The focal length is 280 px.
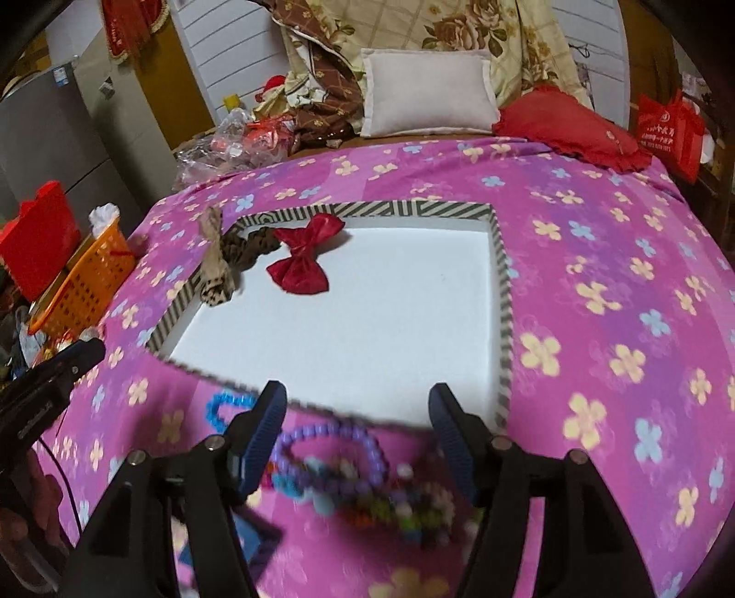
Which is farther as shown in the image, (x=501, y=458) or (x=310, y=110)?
(x=310, y=110)

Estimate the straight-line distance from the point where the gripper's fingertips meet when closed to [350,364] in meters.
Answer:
0.092

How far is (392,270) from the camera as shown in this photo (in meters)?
0.275

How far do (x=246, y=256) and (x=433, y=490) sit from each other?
1.042ft

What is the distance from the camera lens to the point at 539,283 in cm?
22.4

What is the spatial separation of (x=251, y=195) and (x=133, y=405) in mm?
423

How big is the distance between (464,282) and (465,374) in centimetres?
9.3

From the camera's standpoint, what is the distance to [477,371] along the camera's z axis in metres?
0.191

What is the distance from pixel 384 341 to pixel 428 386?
54 mm

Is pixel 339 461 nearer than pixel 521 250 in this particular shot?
Yes

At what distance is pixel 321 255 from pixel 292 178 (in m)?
0.303

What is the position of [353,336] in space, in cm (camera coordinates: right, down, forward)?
(-0.2, 1.9, 23.8)

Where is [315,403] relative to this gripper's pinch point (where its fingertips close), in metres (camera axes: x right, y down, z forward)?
(-0.032, 0.032, 0.077)

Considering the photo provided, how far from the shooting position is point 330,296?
0.893ft

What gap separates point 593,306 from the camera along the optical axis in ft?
0.630

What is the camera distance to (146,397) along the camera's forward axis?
0.247 meters

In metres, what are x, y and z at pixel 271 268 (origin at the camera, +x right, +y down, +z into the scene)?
(-0.088, -0.047, 0.282)

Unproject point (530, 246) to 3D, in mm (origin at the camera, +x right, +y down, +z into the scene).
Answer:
(189, -73, 256)

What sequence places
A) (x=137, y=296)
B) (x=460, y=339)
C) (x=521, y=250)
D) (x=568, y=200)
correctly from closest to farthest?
(x=460, y=339)
(x=521, y=250)
(x=568, y=200)
(x=137, y=296)

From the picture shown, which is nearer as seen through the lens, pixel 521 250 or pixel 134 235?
pixel 521 250

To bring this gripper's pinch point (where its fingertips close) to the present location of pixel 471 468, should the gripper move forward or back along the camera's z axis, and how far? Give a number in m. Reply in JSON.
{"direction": "back", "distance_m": 0.066}

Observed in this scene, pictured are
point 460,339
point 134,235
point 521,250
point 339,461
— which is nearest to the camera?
point 339,461

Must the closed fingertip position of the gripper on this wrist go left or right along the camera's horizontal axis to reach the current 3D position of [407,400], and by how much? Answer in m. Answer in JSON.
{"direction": "right", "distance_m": 0.036}

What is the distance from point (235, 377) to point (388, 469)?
6.21 inches

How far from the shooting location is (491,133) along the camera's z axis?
58.9cm

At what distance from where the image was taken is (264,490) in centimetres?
16.8

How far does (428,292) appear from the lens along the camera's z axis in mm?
247
